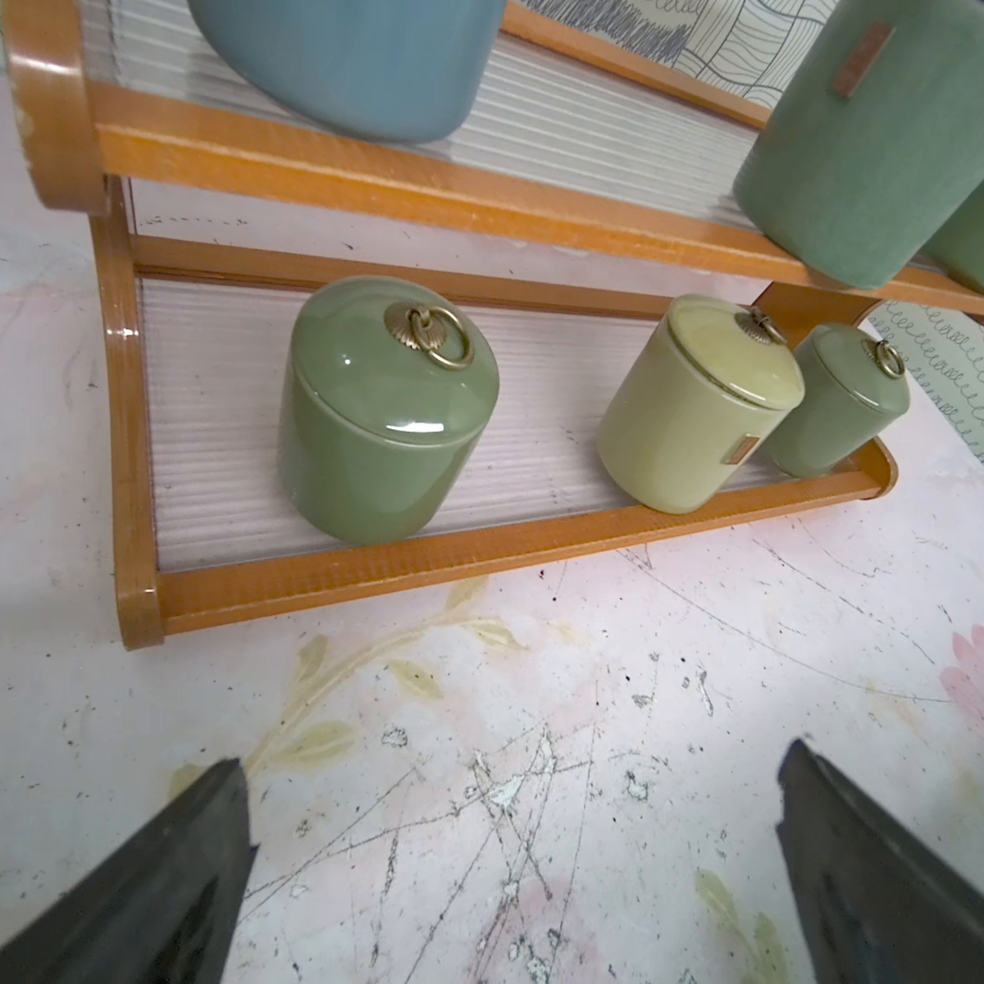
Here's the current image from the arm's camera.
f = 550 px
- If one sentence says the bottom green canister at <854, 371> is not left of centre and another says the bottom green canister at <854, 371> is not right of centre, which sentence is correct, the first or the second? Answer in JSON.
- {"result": "the first"}
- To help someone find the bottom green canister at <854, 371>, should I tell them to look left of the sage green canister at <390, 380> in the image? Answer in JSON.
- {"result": "no"}
